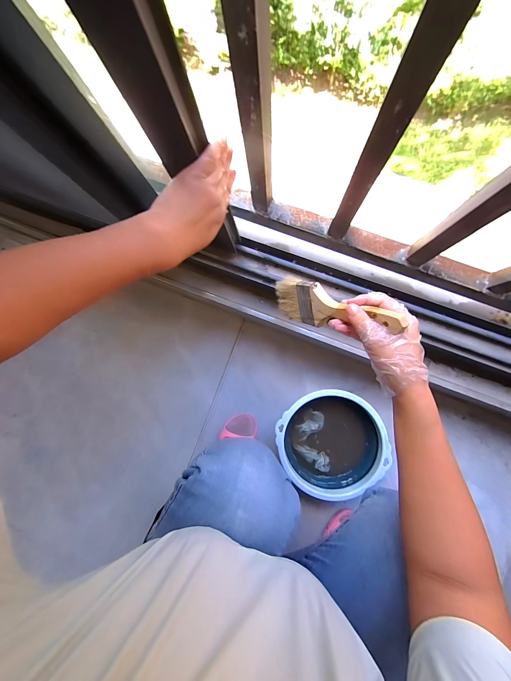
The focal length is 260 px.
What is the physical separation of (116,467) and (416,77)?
860 mm

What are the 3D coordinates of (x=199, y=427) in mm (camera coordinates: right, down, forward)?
(-148, 231, 684)

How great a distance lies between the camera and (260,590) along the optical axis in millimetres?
219

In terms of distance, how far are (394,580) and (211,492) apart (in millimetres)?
252

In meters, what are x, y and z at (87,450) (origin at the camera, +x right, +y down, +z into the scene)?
(-0.447, 0.292, 0.686)

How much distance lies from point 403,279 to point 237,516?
528 millimetres

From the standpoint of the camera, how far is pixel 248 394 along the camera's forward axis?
684 mm

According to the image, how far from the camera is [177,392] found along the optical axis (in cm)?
70.7

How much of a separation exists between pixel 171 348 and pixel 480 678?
0.697 metres

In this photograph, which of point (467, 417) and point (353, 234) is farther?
point (467, 417)

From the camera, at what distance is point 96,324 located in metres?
0.729

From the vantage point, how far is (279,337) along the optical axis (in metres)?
0.682

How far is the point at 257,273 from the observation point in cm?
50.4

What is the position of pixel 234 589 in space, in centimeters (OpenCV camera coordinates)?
(-1.7, 20.5, 21.2)

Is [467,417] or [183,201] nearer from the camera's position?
[183,201]

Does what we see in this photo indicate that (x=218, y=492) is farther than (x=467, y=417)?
No

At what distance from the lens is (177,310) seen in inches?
28.01

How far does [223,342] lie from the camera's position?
690 millimetres

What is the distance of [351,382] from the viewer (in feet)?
2.037

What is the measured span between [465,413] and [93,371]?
0.974 m

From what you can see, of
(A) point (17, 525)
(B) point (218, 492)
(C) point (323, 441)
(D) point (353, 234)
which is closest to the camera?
(B) point (218, 492)

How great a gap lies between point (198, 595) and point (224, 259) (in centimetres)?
46.1

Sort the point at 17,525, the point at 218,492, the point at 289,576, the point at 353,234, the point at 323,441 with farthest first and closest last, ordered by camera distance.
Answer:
1. the point at 17,525
2. the point at 323,441
3. the point at 353,234
4. the point at 218,492
5. the point at 289,576
